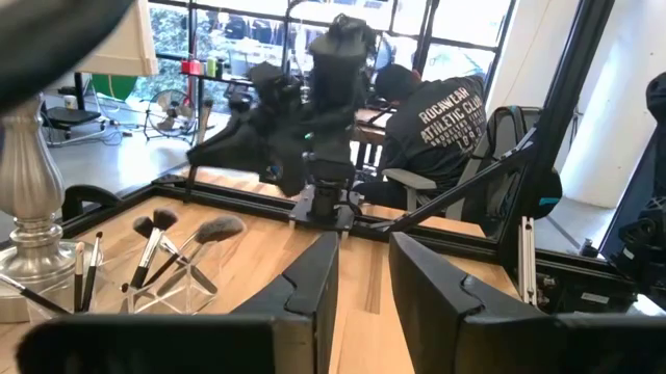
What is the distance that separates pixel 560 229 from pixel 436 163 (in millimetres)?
2587

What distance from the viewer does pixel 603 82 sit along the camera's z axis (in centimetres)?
342.5

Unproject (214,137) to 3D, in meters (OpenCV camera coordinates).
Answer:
(-0.136, -0.060, 0.380)

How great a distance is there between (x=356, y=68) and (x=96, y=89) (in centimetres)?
533.9

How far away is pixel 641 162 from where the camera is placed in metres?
2.536

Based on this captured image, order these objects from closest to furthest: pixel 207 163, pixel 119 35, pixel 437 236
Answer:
pixel 119 35
pixel 207 163
pixel 437 236

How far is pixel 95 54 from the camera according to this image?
288 millimetres

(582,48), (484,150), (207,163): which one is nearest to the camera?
(207,163)

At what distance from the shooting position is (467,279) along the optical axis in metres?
0.073

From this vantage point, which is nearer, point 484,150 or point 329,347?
point 329,347

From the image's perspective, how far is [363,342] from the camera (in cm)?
41.4

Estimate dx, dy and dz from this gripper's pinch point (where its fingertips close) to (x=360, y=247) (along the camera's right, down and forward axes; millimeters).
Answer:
(37, 89, 526)

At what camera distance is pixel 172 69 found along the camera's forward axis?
14.142ft

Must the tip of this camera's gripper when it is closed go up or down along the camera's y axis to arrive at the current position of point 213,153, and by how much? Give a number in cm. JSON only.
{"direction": "up", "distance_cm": 6.0}

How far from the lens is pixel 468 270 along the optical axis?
0.612m

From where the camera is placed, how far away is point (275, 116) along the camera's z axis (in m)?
0.373

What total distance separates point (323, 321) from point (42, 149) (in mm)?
445

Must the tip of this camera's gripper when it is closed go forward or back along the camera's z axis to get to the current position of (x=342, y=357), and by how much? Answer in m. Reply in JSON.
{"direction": "forward", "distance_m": 0.278}

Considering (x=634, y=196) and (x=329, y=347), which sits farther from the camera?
(x=634, y=196)

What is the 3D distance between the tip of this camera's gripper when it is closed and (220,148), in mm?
301

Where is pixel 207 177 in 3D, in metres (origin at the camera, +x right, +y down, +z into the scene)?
(-0.319, -0.033, 0.839)

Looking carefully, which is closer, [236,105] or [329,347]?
[329,347]

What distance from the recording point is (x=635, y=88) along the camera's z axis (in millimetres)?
3259

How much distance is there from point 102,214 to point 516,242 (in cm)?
74.5

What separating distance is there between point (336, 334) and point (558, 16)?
4.598 m

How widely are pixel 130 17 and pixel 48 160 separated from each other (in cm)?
19.6

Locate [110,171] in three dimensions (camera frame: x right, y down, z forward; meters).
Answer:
(-1.957, -0.161, 2.912)
